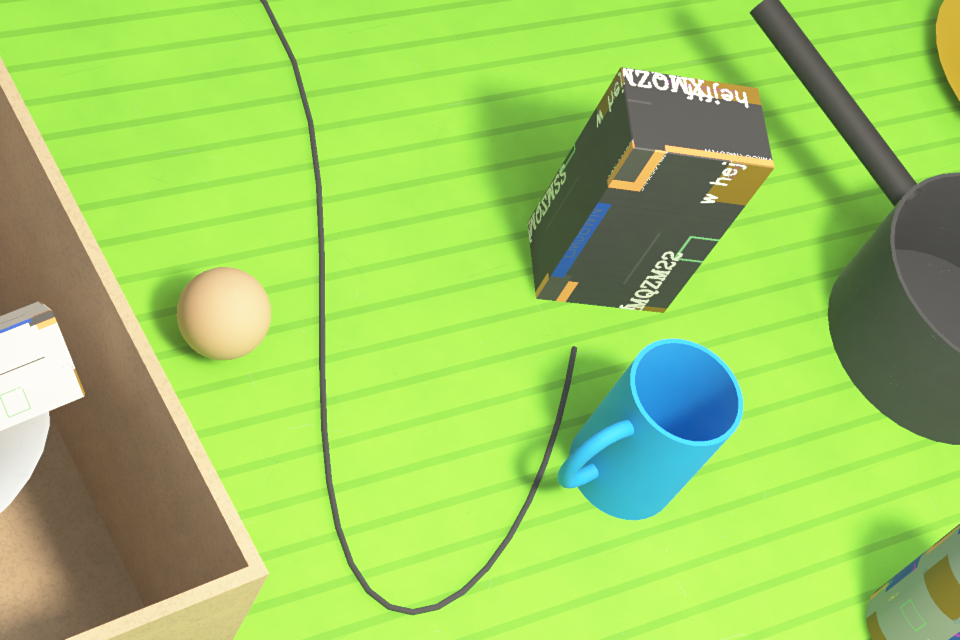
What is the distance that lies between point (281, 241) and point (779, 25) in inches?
14.97

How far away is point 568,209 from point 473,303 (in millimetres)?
90

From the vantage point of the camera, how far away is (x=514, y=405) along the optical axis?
115.2 centimetres

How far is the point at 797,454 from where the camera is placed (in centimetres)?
120.5

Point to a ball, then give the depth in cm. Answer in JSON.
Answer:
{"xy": [223, 313], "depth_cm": 105.7}

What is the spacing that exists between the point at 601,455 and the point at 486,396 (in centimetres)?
9.2

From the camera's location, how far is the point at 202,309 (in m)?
1.058

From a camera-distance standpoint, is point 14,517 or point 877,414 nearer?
point 14,517

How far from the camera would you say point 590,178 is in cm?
112.8

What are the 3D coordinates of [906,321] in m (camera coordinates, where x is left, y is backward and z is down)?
(-0.284, -1.189, 0.001)

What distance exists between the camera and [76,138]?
45.38 inches

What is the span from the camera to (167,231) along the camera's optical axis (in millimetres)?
1137

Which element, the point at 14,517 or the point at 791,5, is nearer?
the point at 14,517

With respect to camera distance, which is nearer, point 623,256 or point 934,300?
point 623,256

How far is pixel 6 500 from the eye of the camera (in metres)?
0.866

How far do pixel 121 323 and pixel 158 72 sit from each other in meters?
0.349

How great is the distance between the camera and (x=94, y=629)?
807mm

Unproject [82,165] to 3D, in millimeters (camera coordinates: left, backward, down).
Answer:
(254, -1143, -99)
